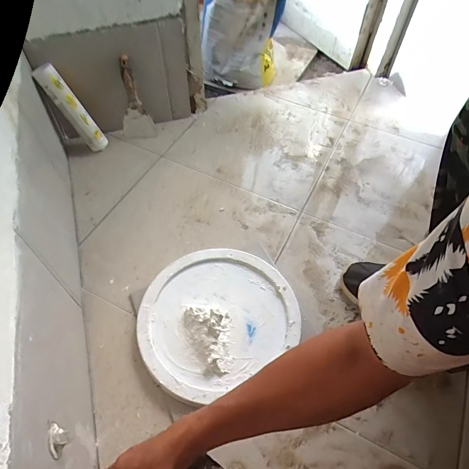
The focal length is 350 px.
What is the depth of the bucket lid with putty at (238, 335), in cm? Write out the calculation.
Opposite edges: (146, 367), (283, 276)
Actual span ≈ 31.0 cm
Span in pixels = sqrt((283 - 146)^2 + (367 - 276)^2) = 164 px
Distance from the camera = focal length * actual span / span in pixels = 350 * 31.0 / 164 = 66.2 cm
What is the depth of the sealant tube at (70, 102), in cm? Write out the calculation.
Opposite edges: (39, 66), (104, 149)
Actual span ≈ 26.2 cm
Span in pixels = sqrt((104 - 39)^2 + (149 - 66)^2) = 105 px
Distance from the camera = focal length * actual span / span in pixels = 350 * 26.2 / 105 = 87.3 cm
